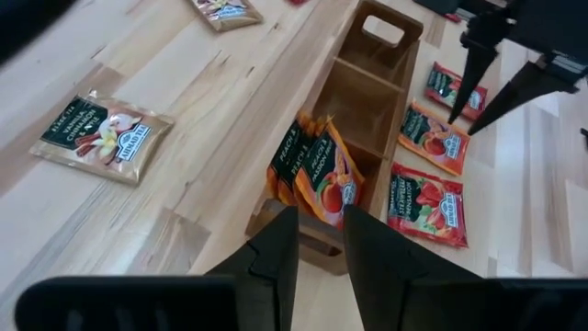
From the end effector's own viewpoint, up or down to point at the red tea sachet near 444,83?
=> Go up to aim at the red tea sachet near 444,83.
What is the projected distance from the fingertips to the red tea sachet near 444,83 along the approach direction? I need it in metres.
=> 0.272 m ahead.
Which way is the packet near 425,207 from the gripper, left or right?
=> Easy: right.
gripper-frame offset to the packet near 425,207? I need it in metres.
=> The TCP reaches the packet near 425,207 after a tool-frame translation of 0.105 m to the right, 0.068 m down and 0.141 m forward.
